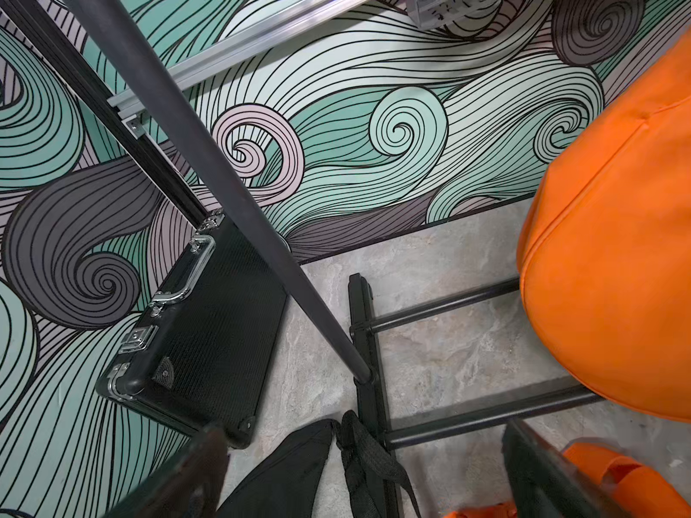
In the real scene, the black strap located at <358, 449> and pixel <242, 288> are separated by 27.6 centimeters, point to point.
The range from the camera to the black strap located at <358, 449> is 34.5 centimeters.
From the camera, pixel <620, 377> is more distant than pixel <601, 225> by 3.9 centimeters.
Of the two, pixel <565, 337> and pixel <242, 288>, the farther is pixel <242, 288>.
Pixel <139, 124> appears at a camera distance of 52.6 centimeters.
Looking at pixel <63, 390> and pixel <111, 269>, what sits nearer the lens is pixel <63, 390>.
The distance from pixel <63, 390> to pixel <111, 269> is 16.2 centimeters.
